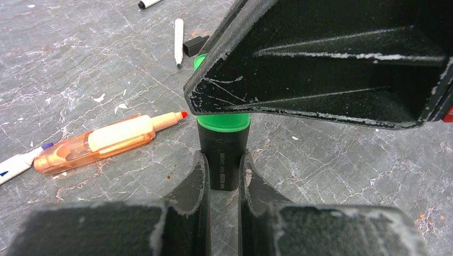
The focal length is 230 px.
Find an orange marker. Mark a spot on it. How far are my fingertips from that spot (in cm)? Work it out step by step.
Where the fingertips would meet: at (227, 157), depth ≈ 14.9 cm
Orange marker: at (117, 138), depth ≈ 17.9 cm
Ahead = object depth - fingertip depth = 17.9 - 14.9 = 3.0 cm
Right of the fingertips ≈ -8.6 cm
Down from the fingertips ≈ -1.1 cm
Total distance = sqrt(ahead^2 + right^2 + down^2) = sqrt(3.0^2 + (-8.6)^2 + (-1.1)^2) = 9.2 cm
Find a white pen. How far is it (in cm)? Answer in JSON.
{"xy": [178, 22], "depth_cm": 27.7}
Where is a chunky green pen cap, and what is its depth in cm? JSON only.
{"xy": [224, 122], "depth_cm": 11.4}
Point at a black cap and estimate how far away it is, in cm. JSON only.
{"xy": [192, 45], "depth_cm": 24.8}
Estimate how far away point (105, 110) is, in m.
0.21
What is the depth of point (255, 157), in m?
0.19
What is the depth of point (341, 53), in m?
0.06
